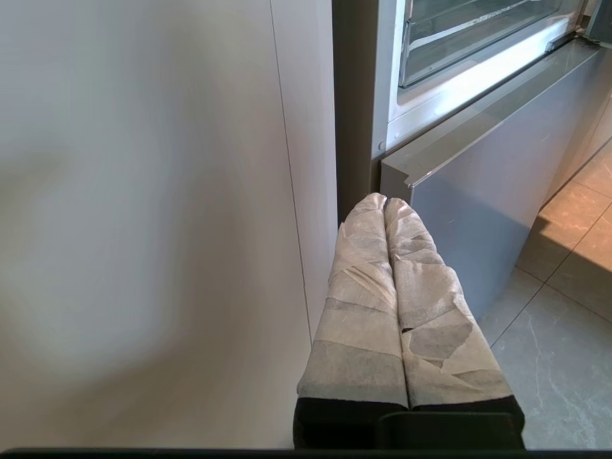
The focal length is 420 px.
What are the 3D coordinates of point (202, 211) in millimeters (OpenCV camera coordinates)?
(-91, -16, 380)

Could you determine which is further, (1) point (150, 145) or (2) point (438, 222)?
(2) point (438, 222)

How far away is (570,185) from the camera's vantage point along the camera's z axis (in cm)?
158.3

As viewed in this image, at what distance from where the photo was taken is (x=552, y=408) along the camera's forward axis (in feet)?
3.317

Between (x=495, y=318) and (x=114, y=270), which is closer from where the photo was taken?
(x=114, y=270)

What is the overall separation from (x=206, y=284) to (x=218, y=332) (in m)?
0.084

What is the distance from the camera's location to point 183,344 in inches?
17.98

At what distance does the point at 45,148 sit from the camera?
0.270 meters

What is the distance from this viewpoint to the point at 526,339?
3.766 ft

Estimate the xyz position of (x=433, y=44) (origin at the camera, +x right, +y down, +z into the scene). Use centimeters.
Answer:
(16.5, -24.0, 53.1)

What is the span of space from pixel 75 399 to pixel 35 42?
0.301m

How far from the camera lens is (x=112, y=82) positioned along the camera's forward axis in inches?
10.83

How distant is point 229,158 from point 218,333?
0.720ft

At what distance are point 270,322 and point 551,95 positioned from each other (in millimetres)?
561

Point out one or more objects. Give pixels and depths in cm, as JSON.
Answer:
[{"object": "tall white cabinet panel", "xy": [130, 223], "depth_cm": 33.7}]

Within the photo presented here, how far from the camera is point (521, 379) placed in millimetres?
1067

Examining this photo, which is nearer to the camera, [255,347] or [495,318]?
[255,347]

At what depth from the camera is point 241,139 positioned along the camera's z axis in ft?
1.205
